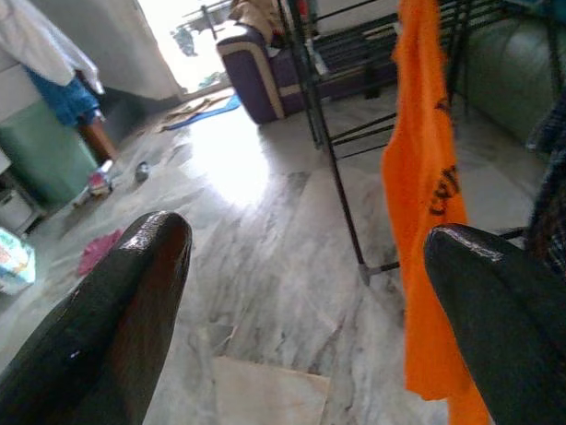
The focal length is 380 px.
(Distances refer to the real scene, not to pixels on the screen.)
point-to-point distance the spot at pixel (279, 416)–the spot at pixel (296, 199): 73cm.
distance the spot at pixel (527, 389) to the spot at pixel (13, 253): 180cm.
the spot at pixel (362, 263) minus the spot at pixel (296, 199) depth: -40cm.
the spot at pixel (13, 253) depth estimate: 148cm.
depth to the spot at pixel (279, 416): 78cm.
